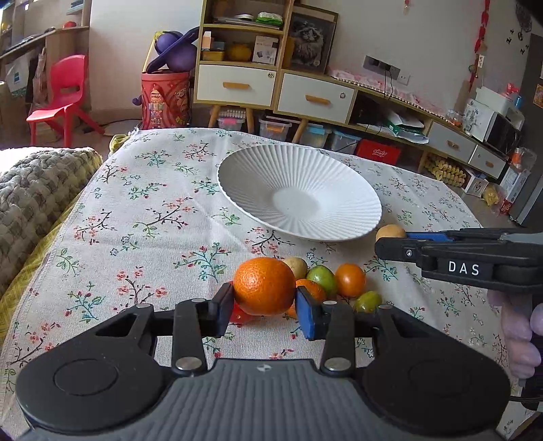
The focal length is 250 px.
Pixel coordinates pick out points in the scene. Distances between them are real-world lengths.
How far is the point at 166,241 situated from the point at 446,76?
6.384 feet

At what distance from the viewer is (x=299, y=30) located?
3.326ft

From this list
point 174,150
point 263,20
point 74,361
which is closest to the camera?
point 74,361

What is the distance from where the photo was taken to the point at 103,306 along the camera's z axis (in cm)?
18.1

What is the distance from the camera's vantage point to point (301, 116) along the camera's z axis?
1.156 metres

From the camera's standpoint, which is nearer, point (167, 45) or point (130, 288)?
point (130, 288)

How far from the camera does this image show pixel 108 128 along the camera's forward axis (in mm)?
1196

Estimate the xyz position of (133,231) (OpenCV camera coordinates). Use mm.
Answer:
(-142, -1, 251)

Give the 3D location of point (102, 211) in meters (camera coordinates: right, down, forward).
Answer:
(-0.195, -0.025, 0.260)

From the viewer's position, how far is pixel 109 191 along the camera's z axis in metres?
0.286

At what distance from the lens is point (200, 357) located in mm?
65

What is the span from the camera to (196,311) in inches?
3.73

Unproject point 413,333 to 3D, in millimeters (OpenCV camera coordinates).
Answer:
(54, 37, 75)

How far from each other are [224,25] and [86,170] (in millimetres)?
948

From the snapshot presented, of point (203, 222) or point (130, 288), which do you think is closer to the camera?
point (130, 288)

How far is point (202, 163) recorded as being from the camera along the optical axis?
0.376 m

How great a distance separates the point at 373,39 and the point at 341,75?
0.398 metres

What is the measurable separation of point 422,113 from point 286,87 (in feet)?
2.624

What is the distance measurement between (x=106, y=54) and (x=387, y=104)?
169.1 centimetres

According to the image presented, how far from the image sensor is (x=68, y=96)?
0.880 m

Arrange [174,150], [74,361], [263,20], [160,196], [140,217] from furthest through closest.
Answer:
1. [263,20]
2. [174,150]
3. [160,196]
4. [140,217]
5. [74,361]

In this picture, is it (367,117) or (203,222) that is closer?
(203,222)

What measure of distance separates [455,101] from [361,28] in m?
0.891
